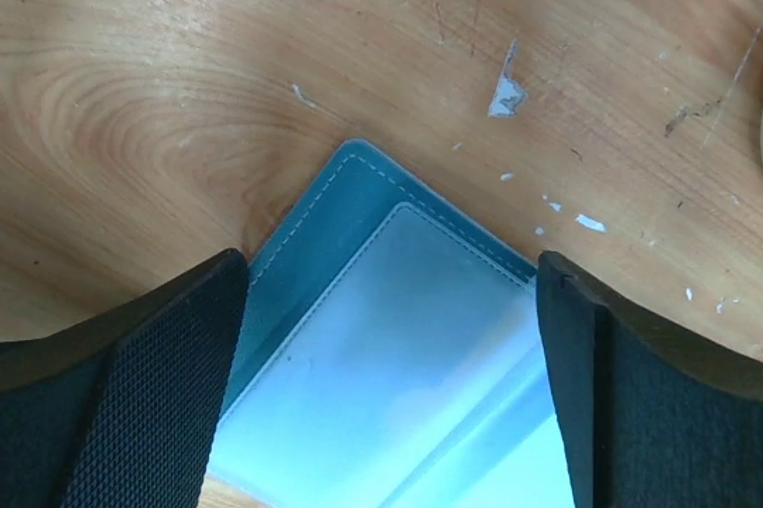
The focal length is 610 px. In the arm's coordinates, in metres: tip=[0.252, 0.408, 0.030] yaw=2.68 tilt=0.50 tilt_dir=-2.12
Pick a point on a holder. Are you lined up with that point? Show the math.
Holder: pixel (387, 340)
Where the gripper would land: (390, 257)
Error right in the image ≈ -0.001 m
Error up in the image ≈ -0.025 m
Image right, in the arm's axes = (cos(yaw), sin(yaw)) = (cos(2.68), sin(2.68)) = (-0.895, 0.445)
Image up, in the arm's axes = (-sin(yaw), cos(yaw)) = (-0.445, -0.895)
Move = error right × image right + error up × image up = -0.001 × (-0.895, 0.445) + (-0.025) × (-0.445, -0.895) = (0.012, 0.022) m
New position = tip + move = (0.252, 0.408) + (0.012, 0.022) = (0.264, 0.430) m
Distance to move = √(0.012² + 0.022²) = 0.025 m
Lined up (within 0.02 m)? 0.025 ≥ 0.02, so no
